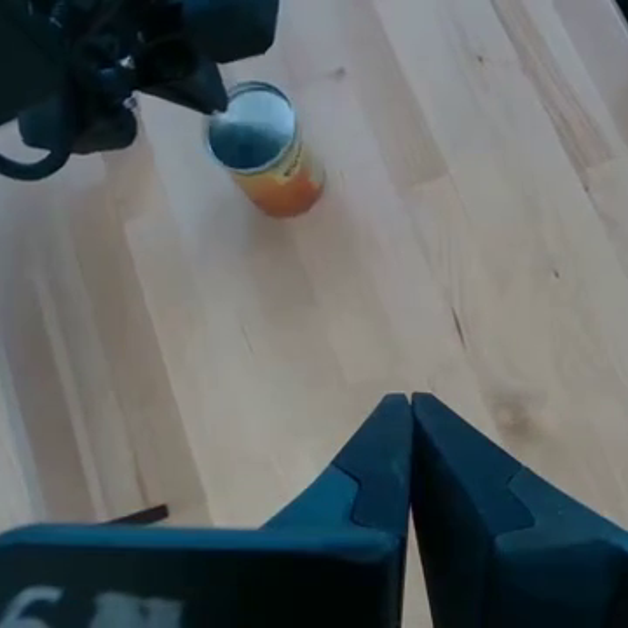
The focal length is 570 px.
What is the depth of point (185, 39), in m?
0.276
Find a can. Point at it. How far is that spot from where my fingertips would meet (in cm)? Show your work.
Where the fingertips would meet: pixel (406, 418), depth ~ 11.0 cm
Can: pixel (253, 133), depth ~ 39.4 cm
Forward = object depth - fingertip depth = 39.4 - 11.0 = 28.4 cm
Right of the fingertips ~ -8.0 cm
Down from the fingertips ~ -14.9 cm
Straight-line distance = sqrt(forward**2 + right**2 + down**2) = sqrt(28.4**2 + (-8.0)**2 + (-14.9)**2) = 33.1 cm
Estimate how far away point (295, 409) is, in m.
0.459
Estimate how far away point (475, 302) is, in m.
0.456
